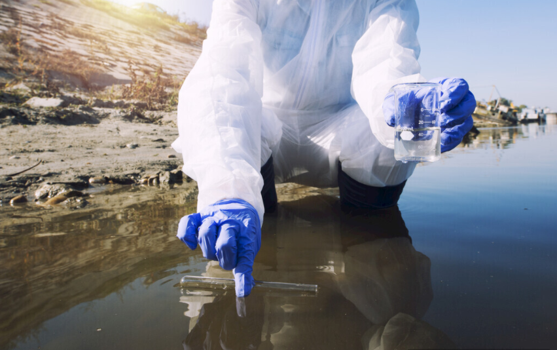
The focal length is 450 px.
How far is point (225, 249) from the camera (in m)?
0.446
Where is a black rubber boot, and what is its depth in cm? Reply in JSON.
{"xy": [366, 193], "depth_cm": 82.7}
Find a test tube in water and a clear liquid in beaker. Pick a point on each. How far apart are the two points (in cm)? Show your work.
Test tube in water: pixel (258, 286), depth ≈ 52.2 cm
Clear liquid in beaker: pixel (418, 145), depth ≈ 50.6 cm
Difference in the image plane ≈ 24.5 cm
Depth difference = 52.2 − 50.6 = 1.6 cm
Total distance = √(difference in the image plane² + depth difference²) = √(24.5² + 1.6²) = 24.6 cm
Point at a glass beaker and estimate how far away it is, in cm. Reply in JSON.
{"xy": [417, 122], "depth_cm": 50.6}
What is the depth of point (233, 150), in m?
0.536
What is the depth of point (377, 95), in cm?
60.6
